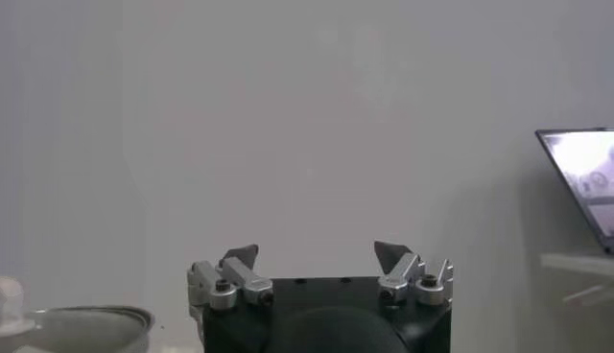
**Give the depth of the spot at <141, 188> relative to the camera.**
635 mm

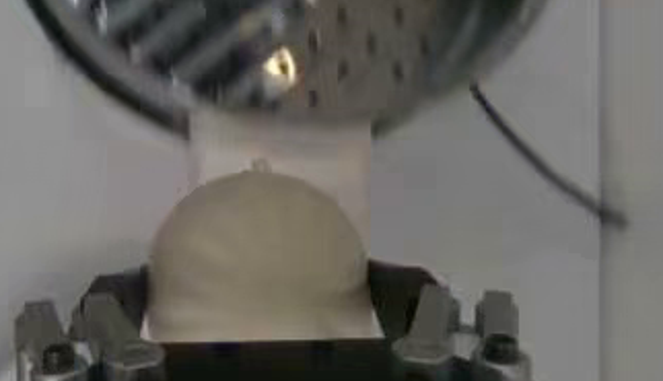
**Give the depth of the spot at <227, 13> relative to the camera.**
366 mm

